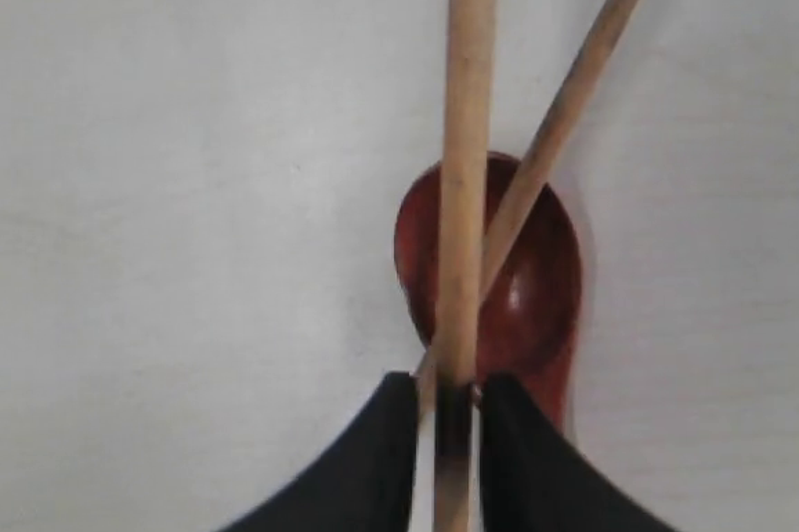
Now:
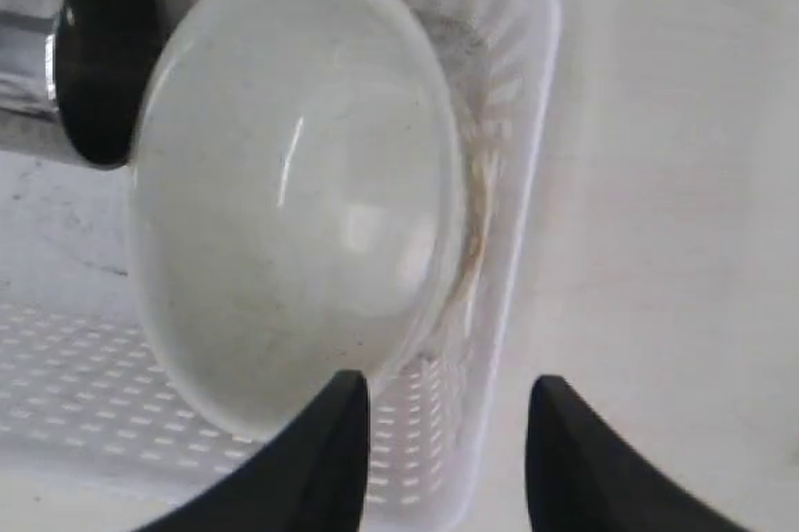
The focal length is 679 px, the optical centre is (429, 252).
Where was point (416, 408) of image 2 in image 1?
out of view
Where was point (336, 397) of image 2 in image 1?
on the gripper
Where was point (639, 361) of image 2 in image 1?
out of view
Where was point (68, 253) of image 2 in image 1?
out of view
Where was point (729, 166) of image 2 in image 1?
out of view
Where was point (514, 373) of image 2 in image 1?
out of view
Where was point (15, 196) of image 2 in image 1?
out of view
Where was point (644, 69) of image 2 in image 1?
out of view
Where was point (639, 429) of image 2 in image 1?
out of view
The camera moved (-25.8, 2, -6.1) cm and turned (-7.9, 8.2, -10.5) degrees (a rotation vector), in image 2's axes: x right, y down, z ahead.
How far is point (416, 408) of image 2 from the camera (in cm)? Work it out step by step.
Same point in image 1: out of view, so can't triangulate
Depth by eye ≈ 24.9 cm
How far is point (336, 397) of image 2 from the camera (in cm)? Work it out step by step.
Same point in image 1: it moves with the camera, so can't triangulate
Depth by eye ≈ 10.3 cm
